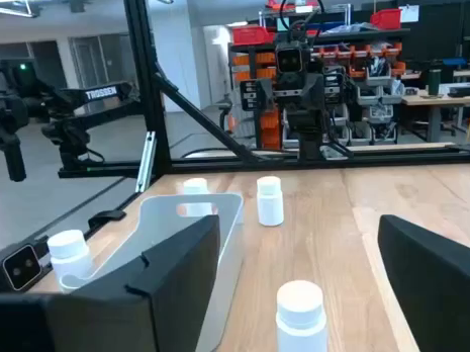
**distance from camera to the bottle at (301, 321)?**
That's 239 mm.

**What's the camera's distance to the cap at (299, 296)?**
I'd estimate 249 mm.

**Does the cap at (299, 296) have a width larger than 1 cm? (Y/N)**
Y

